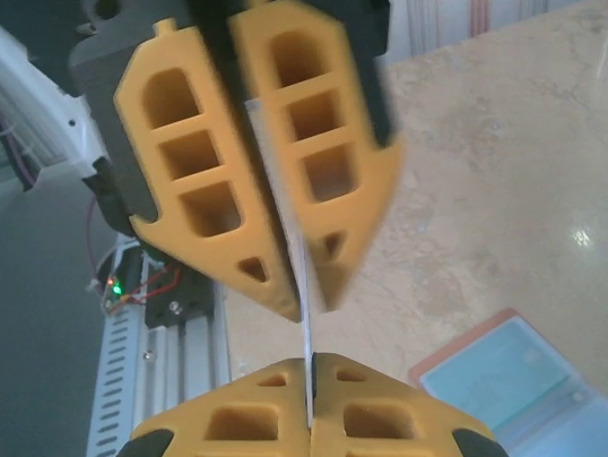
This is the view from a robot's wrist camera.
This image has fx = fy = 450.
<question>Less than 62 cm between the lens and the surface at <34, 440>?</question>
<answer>yes</answer>
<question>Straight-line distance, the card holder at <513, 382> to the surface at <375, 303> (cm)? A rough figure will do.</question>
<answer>Best guess: 13 cm.</answer>
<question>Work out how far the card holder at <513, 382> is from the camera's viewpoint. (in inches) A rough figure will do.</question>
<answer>About 13 in from the camera.</answer>
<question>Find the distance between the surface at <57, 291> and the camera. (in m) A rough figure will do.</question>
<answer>The camera is 0.52 m from the surface at <57, 291>.</answer>
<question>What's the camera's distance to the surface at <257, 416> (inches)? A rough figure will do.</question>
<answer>Approximately 3 in.</answer>
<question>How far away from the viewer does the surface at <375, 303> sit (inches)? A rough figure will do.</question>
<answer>Maybe 16 in.</answer>
